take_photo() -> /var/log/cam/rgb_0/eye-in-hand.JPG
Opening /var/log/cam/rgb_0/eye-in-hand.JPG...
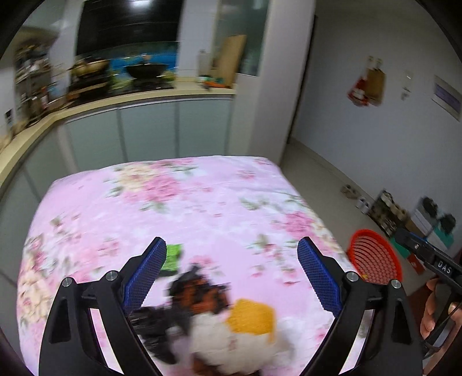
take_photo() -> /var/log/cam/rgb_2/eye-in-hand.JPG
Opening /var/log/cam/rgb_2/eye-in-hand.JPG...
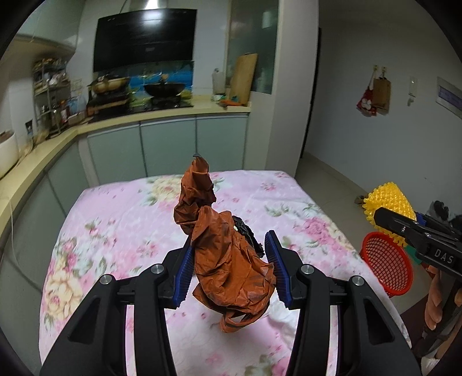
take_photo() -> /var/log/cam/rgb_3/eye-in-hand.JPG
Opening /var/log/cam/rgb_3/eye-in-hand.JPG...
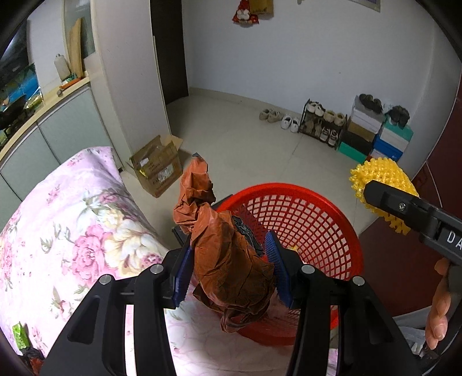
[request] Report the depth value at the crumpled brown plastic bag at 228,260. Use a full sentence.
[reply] The crumpled brown plastic bag at 228,260 sits 8.4 centimeters from the camera.
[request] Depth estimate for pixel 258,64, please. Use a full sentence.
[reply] From the viewpoint of this photo, pixel 258,64 is 142.9 centimeters away.
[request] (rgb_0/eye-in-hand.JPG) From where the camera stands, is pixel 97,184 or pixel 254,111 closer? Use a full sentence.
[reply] Of pixel 97,184 and pixel 254,111, the one in front from the camera's view is pixel 97,184.
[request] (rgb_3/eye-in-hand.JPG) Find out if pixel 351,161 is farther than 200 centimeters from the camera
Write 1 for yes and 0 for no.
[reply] 0
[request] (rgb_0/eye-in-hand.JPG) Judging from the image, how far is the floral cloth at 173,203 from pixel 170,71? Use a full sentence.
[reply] Measured point to point, the floral cloth at 173,203 and pixel 170,71 are 142.7 centimeters apart.
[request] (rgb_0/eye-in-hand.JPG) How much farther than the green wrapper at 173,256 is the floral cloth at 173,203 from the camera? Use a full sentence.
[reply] The difference in camera distance, the floral cloth at 173,203 minus the green wrapper at 173,256, is 10.1 centimeters.
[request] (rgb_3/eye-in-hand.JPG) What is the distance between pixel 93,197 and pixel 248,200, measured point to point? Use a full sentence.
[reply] In the real scene, pixel 93,197 and pixel 248,200 are separated by 22.6 centimeters, point to point.
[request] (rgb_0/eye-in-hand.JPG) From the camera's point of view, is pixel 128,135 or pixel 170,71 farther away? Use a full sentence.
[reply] Between pixel 170,71 and pixel 128,135, the greater distance from the camera belongs to pixel 170,71.
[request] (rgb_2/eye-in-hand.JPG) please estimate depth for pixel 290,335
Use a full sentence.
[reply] The camera sees pixel 290,335 at a depth of 18.2 centimeters.
